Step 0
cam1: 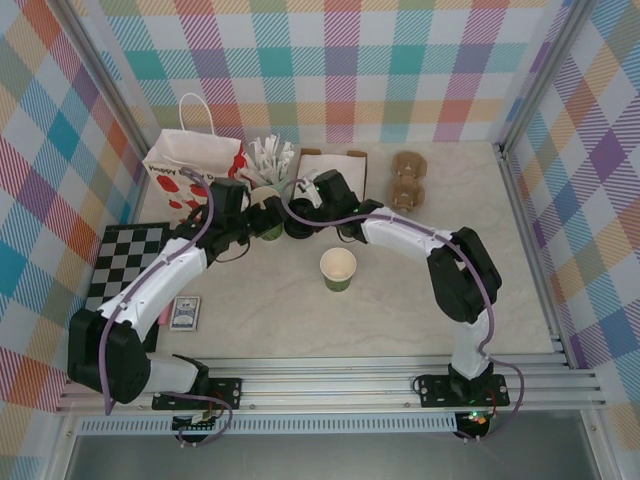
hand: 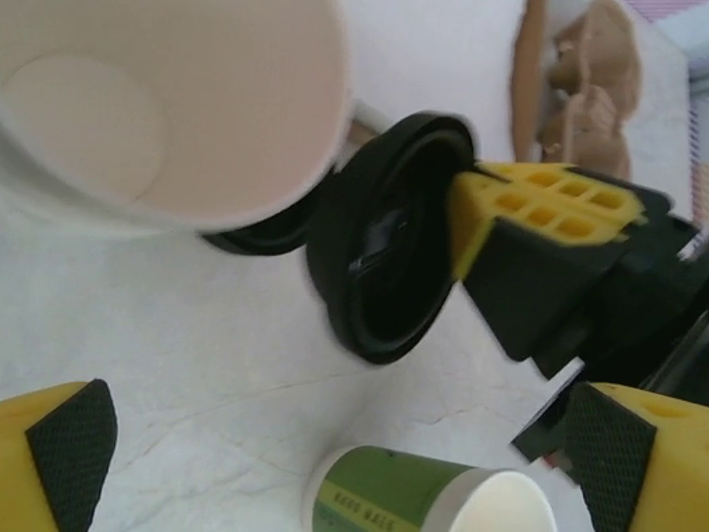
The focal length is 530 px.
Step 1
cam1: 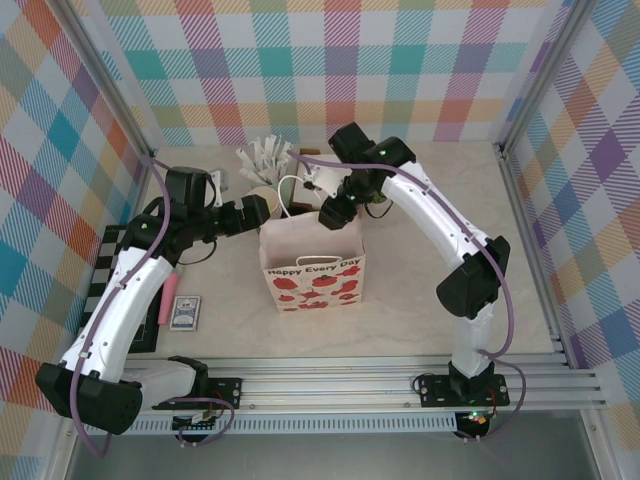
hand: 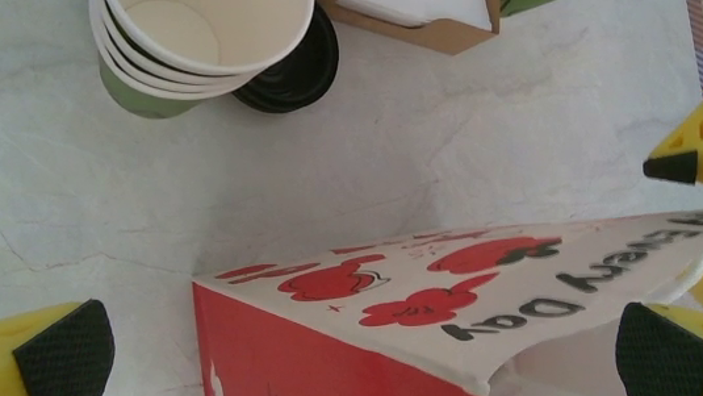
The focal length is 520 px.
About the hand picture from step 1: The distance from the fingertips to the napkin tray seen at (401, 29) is 0.36m.
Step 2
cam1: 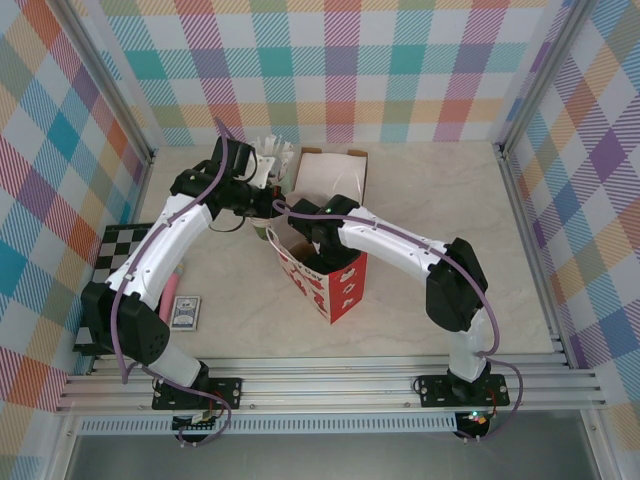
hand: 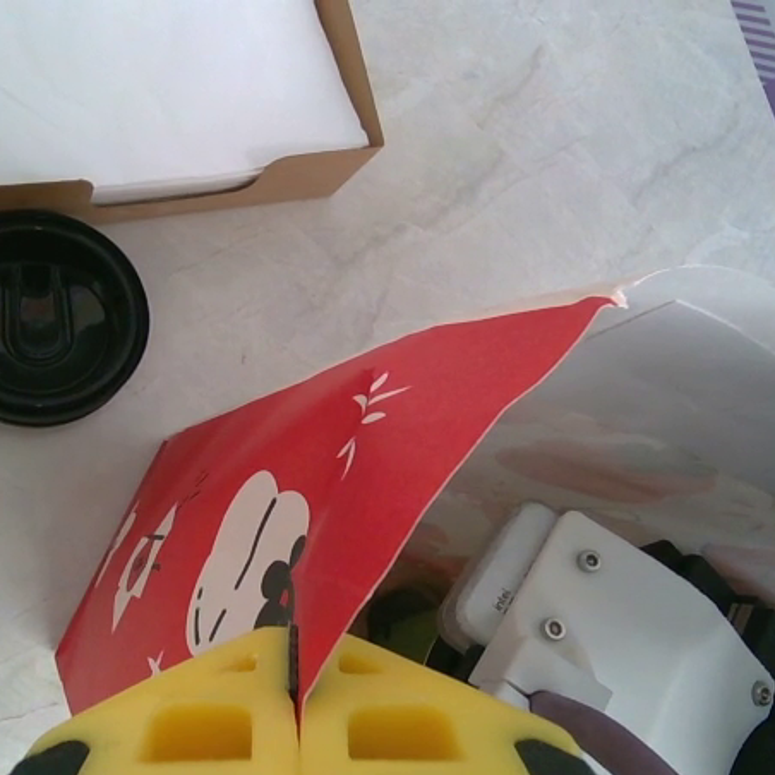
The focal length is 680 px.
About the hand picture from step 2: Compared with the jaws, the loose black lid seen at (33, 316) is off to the left.
